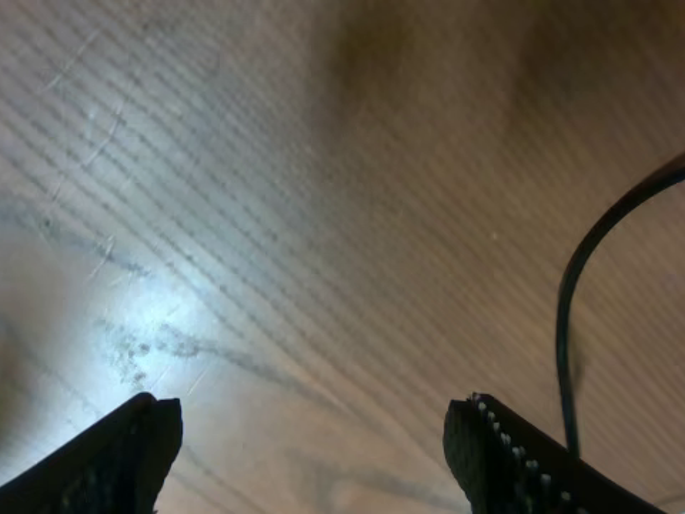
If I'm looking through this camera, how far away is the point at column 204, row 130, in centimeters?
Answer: 15.0 cm
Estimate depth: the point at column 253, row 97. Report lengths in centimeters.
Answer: 14.7 cm
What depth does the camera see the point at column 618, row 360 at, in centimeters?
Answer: 20.4 cm
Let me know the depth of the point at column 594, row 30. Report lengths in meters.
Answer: 0.147 m
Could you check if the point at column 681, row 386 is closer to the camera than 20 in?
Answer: yes
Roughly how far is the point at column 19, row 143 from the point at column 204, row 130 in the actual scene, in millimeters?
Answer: 63 mm
